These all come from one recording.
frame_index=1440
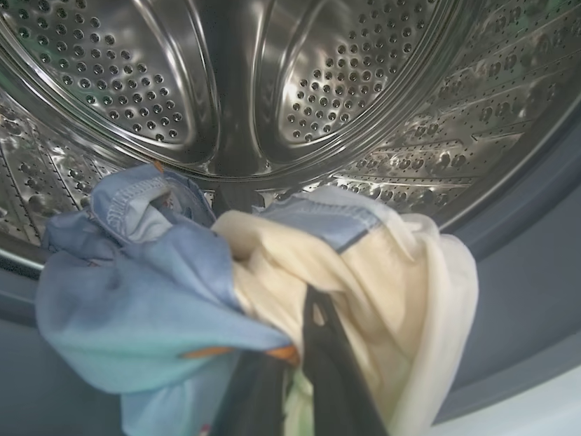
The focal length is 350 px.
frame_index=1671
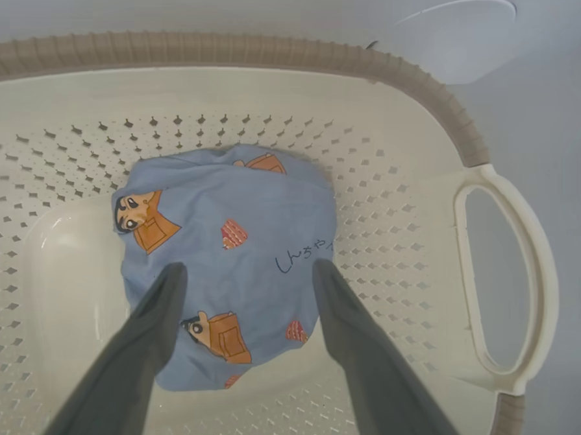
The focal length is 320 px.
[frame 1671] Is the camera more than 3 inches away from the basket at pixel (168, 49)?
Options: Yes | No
Yes
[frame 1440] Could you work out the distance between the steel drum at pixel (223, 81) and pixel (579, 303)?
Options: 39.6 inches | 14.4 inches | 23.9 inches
14.4 inches
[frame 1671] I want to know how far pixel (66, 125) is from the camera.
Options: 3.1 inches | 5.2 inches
5.2 inches
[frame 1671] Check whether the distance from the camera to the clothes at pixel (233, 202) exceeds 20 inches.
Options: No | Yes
No
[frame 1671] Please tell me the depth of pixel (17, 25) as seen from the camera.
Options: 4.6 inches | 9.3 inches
4.6 inches
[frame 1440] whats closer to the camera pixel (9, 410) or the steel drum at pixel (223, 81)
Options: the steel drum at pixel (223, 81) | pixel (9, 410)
pixel (9, 410)
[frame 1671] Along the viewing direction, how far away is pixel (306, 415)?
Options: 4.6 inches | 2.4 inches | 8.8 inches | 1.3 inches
8.8 inches
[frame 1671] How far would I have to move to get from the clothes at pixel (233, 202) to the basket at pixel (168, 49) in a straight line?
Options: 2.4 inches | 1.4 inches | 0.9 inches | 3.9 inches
3.9 inches
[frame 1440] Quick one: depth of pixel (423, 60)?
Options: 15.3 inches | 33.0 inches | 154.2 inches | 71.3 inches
15.3 inches
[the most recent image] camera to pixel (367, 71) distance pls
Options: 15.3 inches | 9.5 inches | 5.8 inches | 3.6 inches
5.8 inches
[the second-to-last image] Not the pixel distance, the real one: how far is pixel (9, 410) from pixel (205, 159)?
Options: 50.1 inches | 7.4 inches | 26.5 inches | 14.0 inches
14.0 inches
